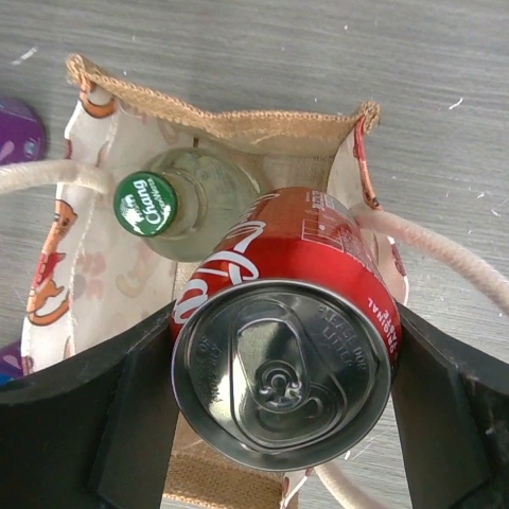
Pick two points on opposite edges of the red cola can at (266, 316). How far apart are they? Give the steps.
Physical size ~ 6.0 cm
Opposite edges: (202, 262), (381, 413)
Size in the image = sqrt((381 - 202)**2 + (413 - 262)**2) = 234 px
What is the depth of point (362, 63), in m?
0.315
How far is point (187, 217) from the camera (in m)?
0.181
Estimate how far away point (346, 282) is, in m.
0.102
